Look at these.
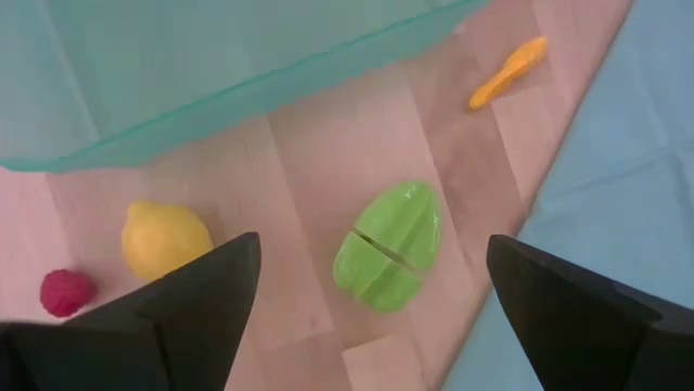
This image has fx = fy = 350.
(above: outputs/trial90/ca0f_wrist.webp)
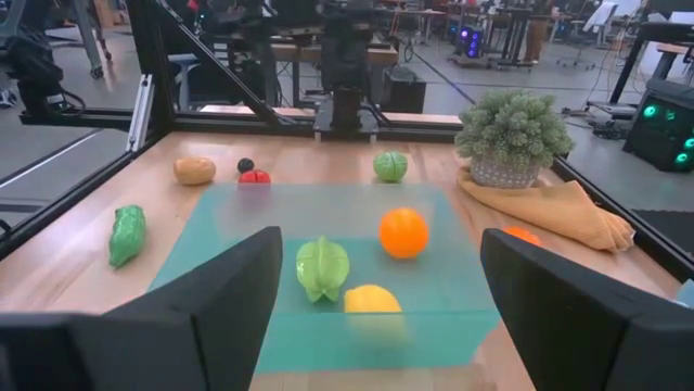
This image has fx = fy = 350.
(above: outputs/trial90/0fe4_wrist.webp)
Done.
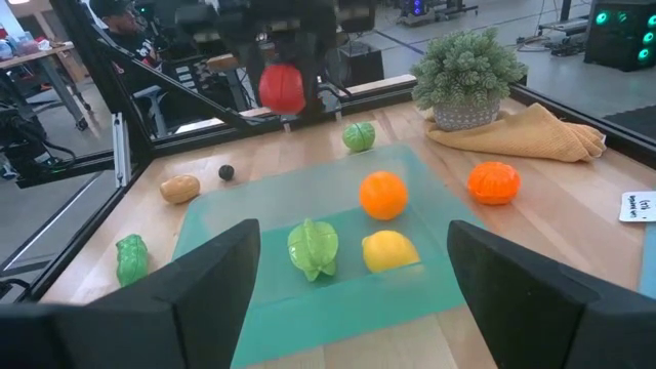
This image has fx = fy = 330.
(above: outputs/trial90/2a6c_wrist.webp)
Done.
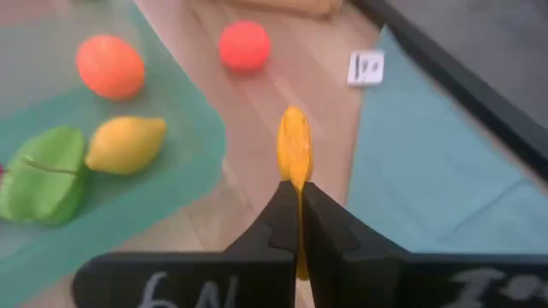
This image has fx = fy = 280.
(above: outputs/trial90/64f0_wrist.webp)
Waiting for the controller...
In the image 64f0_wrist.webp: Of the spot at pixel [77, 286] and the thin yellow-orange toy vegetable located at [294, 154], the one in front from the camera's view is the spot at pixel [77, 286].
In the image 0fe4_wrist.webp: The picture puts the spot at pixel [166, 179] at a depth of 521 millimeters.
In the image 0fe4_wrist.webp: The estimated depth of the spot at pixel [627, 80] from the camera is 3554 millimeters.
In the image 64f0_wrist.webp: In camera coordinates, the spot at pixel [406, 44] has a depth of 319 millimeters.
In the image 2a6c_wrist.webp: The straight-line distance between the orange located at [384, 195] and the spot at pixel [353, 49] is 2351 millimeters.
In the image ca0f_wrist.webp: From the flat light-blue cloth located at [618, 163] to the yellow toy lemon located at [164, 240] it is 278 millimeters.
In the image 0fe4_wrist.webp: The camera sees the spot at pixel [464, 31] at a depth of 4097 millimeters.
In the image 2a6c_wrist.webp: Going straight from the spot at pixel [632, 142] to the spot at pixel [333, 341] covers 405 millimeters.
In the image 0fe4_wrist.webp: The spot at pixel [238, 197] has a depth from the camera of 379 millimeters.
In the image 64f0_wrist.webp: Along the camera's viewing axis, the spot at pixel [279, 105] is 277 millimeters out.
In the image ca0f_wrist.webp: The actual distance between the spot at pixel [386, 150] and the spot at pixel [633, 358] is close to 176 millimeters.
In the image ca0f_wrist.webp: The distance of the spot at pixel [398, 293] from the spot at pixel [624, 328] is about 133 millimeters.
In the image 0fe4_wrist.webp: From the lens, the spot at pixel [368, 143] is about 680 millimeters away.
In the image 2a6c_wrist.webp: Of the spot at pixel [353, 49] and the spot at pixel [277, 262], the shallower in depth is the spot at pixel [277, 262].
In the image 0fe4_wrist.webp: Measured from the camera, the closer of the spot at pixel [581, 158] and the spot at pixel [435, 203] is the spot at pixel [435, 203].
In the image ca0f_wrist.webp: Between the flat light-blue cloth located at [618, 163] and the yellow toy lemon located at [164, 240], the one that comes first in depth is the yellow toy lemon.
